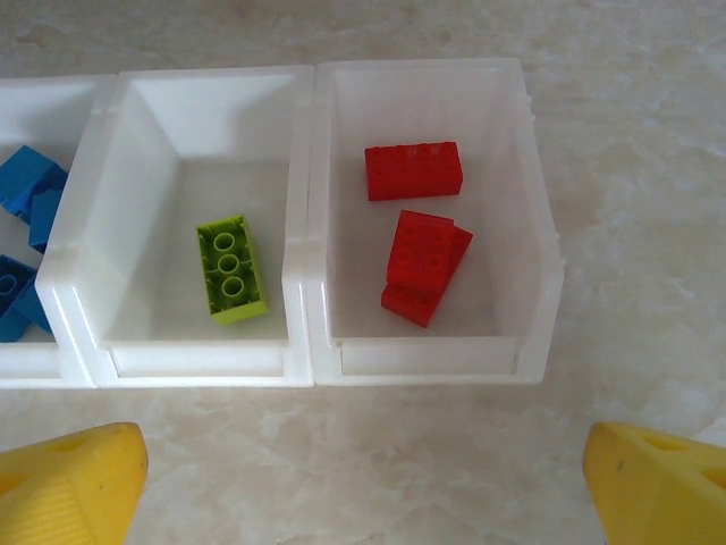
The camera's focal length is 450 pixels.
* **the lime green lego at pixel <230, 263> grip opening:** 3.5 cm.
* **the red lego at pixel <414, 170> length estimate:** 6.3 cm.
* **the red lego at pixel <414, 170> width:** 3.5 cm.
